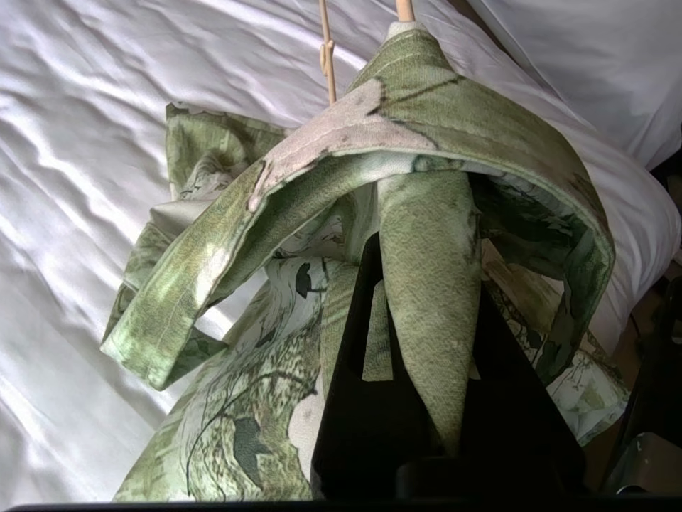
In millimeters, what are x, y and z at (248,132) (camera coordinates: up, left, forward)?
(109, 82, 417)

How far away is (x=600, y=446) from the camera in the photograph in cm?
41.1

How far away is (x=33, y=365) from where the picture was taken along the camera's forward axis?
311 millimetres

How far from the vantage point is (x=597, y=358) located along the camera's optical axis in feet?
1.30

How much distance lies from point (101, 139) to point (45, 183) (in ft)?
0.19

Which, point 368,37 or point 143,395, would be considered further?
point 368,37

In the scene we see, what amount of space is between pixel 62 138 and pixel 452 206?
41.1 cm

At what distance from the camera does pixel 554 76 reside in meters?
1.05

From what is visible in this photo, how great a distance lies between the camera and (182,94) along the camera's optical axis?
1.417 ft

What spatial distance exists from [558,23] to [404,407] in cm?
116.2

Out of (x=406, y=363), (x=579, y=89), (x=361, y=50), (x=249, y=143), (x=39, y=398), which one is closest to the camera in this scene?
(x=406, y=363)

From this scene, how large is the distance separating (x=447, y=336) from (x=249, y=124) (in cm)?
39.0

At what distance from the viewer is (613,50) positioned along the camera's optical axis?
3.132ft

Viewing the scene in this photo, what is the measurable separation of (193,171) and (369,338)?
332mm

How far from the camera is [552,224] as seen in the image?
103 millimetres

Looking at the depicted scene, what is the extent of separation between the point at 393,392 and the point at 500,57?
0.58 metres

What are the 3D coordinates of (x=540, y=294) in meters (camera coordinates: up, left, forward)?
(-0.035, -0.181, 0.410)

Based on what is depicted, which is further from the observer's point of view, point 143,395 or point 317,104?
point 317,104

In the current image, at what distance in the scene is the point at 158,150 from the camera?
0.41 meters

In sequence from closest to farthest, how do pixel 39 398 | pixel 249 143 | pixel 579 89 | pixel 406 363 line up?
1. pixel 406 363
2. pixel 39 398
3. pixel 249 143
4. pixel 579 89

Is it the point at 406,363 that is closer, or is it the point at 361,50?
the point at 406,363

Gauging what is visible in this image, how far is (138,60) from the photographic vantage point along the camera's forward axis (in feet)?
1.45

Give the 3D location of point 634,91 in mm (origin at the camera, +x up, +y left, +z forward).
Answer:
(359, -639, 968)
